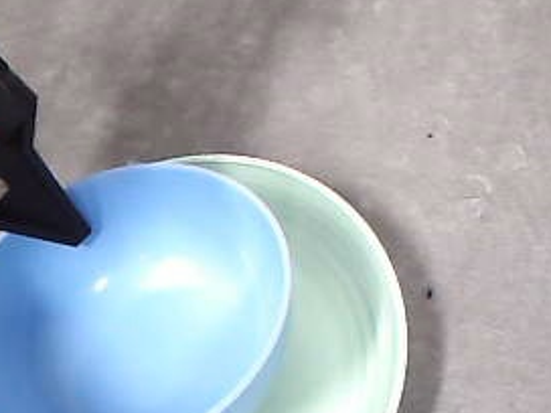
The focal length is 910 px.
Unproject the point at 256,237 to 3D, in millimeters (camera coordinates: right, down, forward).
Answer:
(-8, 13, 369)

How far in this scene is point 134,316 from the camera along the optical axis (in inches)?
15.73

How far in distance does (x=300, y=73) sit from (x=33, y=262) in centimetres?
17.1

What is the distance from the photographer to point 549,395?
0.352 m

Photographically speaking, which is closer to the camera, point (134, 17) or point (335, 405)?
point (335, 405)

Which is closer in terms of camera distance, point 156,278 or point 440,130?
point 156,278

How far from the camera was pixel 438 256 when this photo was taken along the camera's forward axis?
397 mm

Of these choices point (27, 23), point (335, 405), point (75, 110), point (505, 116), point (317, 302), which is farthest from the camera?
point (27, 23)

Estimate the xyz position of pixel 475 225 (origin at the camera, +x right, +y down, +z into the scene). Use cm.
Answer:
(8.7, 0.9, 40.1)

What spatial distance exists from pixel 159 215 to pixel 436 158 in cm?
13.0

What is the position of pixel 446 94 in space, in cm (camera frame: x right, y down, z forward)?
(8.1, -5.3, 44.3)

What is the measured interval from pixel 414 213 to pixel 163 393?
13.7cm

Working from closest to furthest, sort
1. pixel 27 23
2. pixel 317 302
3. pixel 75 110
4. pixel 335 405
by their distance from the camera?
pixel 335 405 → pixel 317 302 → pixel 75 110 → pixel 27 23

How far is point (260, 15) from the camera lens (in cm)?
50.3

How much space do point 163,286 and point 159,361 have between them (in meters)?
0.035

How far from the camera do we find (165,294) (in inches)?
15.79

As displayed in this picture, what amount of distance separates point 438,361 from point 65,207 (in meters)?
0.164

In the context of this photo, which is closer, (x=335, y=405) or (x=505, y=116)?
(x=335, y=405)

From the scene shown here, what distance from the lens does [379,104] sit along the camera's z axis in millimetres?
450

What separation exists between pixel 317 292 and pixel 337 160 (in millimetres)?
73

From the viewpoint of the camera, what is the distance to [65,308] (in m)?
0.399

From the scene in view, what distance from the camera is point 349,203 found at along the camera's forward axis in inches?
16.67

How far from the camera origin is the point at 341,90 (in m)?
0.461
